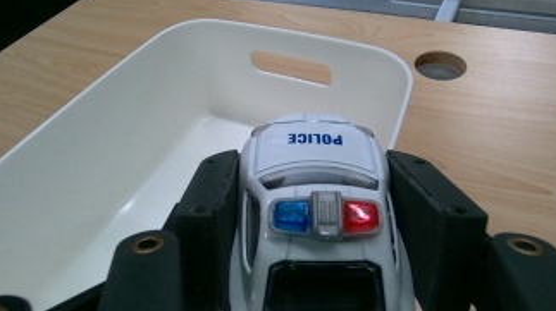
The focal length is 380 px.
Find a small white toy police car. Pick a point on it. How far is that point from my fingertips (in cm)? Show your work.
Where the fingertips would meet: pixel (309, 181), depth ~ 11.2 cm
Small white toy police car: pixel (322, 296), depth ~ 7.5 cm
Forward = object depth - fingertip depth = 7.5 - 11.2 = -3.7 cm
Right of the fingertips ~ 0.0 cm
Down from the fingertips ~ 2.1 cm
Total distance = sqrt(forward**2 + right**2 + down**2) = sqrt((-3.7)**2 + 0.0**2 + 2.1**2) = 4.3 cm
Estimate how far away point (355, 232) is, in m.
0.076
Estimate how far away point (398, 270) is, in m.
0.077
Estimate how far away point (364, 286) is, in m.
0.074
